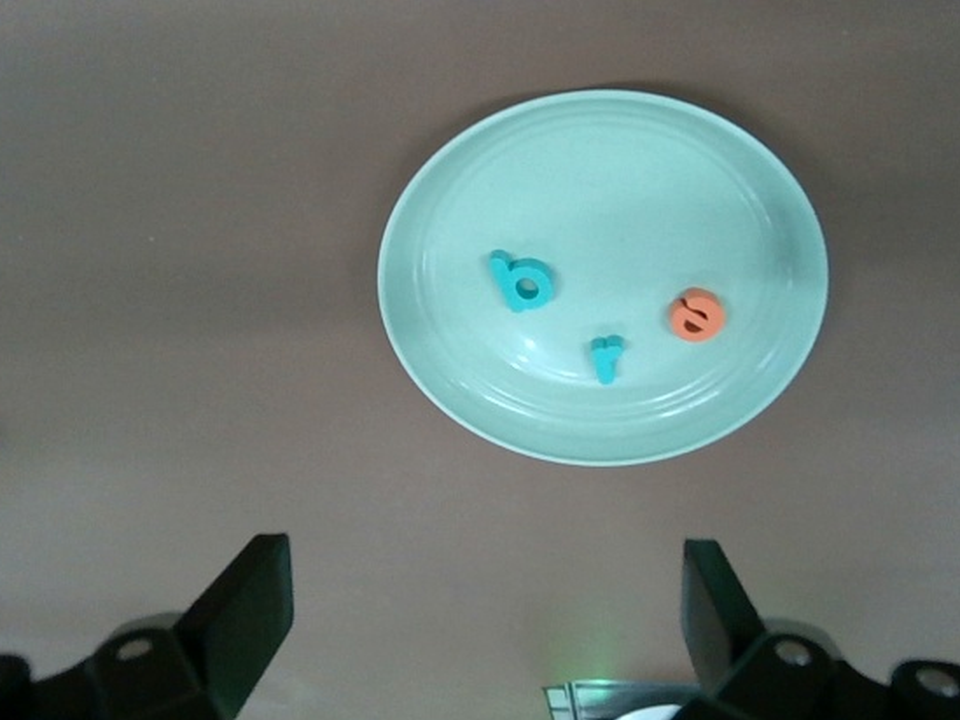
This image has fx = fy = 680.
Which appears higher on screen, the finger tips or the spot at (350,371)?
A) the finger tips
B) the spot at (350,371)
B
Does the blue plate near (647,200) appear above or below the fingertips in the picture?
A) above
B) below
A
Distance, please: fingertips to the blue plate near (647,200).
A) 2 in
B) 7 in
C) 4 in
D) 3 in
B
